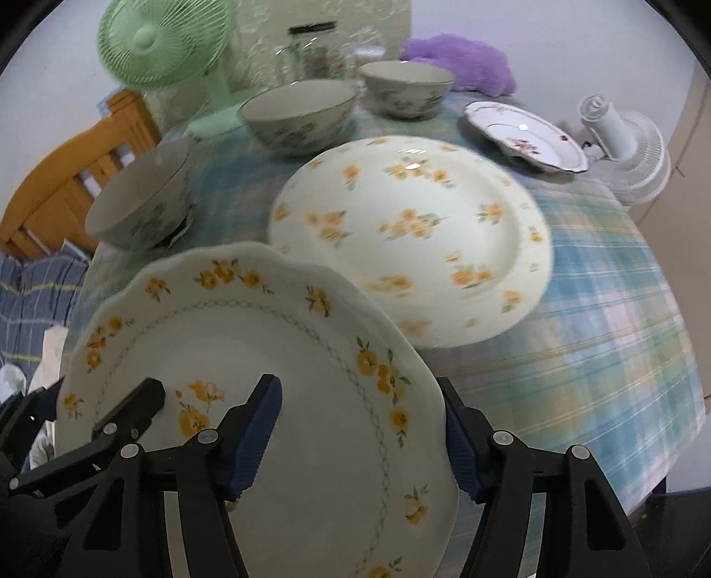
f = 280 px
**Between the point at 447,451 and the round plate at 416,232, how much farther out is the latter?
1. 13.0 cm
2. 22.2 cm**
1

**Between the point at 349,275 and the point at 561,182, how much farther out is the latter?
1. 8.1 cm
2. 27.9 cm
3. 15.1 cm**
1

**Between the point at 510,515 and the point at 280,231, how much farther out is the latter?
1. 14.4 cm
2. 25.4 cm**
1

**How much is the distance from the round plate at 416,232 to the point at 349,275?
1. 31.4 cm
2. 6.8 cm
3. 14.6 cm
4. 67.3 cm**
2

**Give me the depth of the point at 389,254.
1. 33.8 cm
2. 20.3 cm**
2

**Does the gap between the lens and the point at 515,208 exceed 10 cm?
1. No
2. Yes**
2

**I want to know how far the point at 515,208 is from the point at 389,254.
1. 23.3 cm
2. 33.9 cm
3. 10.9 cm
4. 16.0 cm**
3

